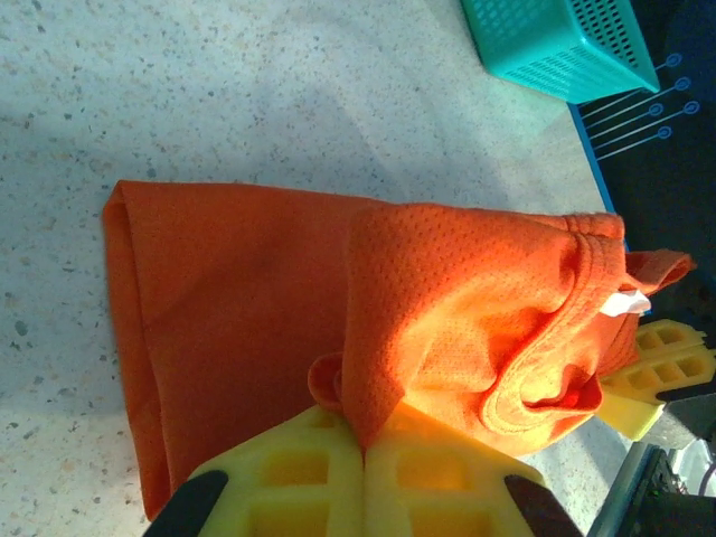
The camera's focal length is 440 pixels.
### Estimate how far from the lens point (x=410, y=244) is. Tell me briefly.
The depth at point (x=410, y=244) is 70 millimetres.

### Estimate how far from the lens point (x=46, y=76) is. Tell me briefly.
The depth at point (x=46, y=76) is 184 millimetres.

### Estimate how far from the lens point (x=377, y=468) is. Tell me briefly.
The depth at point (x=377, y=468) is 64 millimetres.

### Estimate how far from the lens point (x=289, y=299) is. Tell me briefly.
The depth at point (x=289, y=299) is 192 millimetres.

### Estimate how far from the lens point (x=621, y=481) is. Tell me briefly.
The depth at point (x=621, y=481) is 450 millimetres.

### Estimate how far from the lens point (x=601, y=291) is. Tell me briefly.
The depth at point (x=601, y=291) is 89 millimetres.

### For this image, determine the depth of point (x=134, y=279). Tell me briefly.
The camera is separated from point (x=134, y=279) by 179 millimetres.

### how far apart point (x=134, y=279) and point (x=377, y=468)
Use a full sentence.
Taking depth into account, point (x=134, y=279) and point (x=377, y=468) are 151 millimetres apart.

